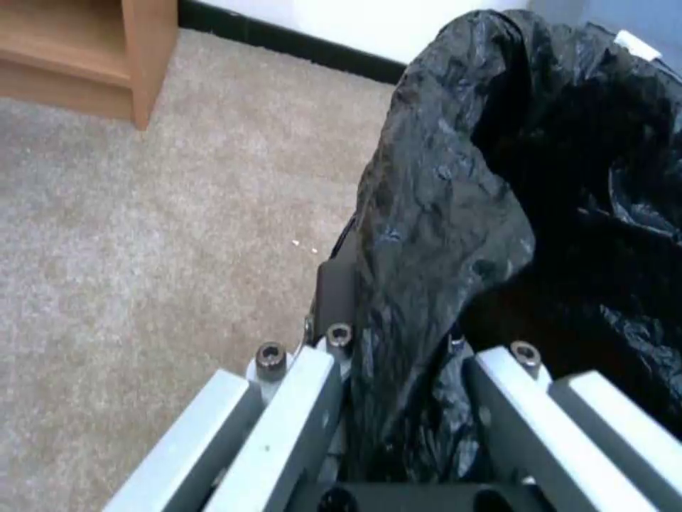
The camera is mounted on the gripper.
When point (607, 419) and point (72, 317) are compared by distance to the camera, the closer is point (607, 419).
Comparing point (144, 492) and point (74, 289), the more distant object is point (74, 289).
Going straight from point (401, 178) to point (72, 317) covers forty-three centimetres.
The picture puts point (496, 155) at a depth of seventeen centimetres.
